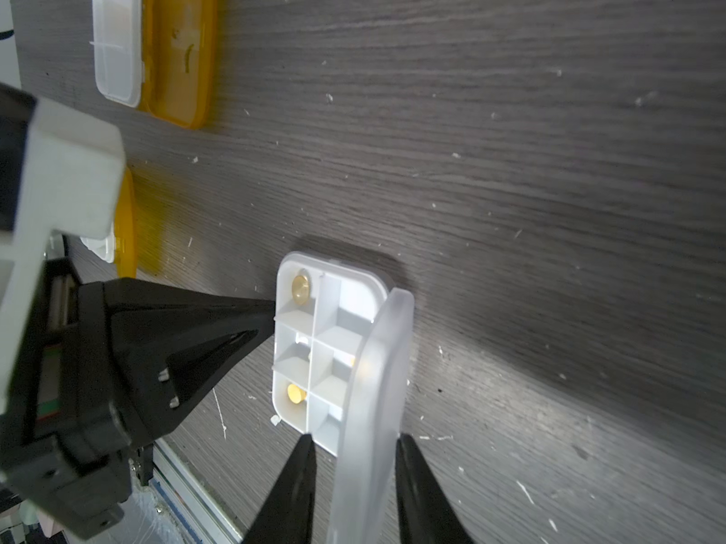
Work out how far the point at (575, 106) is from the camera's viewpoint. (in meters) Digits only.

0.098

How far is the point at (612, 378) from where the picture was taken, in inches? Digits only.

4.1

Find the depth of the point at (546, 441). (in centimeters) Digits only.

11.8

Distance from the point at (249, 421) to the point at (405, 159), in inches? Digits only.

8.3

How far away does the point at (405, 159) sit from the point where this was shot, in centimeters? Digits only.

13.3

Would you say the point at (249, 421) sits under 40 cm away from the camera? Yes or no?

yes

